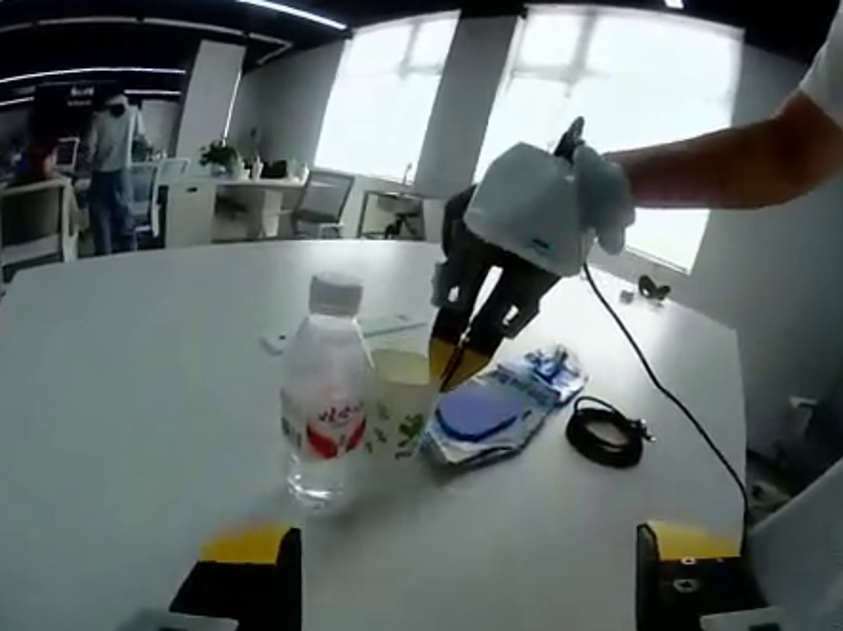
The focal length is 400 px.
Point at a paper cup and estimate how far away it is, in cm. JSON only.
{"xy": [405, 395], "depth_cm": 28.4}
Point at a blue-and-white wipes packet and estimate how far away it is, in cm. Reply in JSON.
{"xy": [485, 420], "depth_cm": 44.4}
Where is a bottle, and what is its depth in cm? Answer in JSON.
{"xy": [328, 366], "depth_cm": 23.0}
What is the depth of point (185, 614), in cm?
5.6
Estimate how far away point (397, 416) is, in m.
0.290
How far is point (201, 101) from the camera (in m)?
3.760
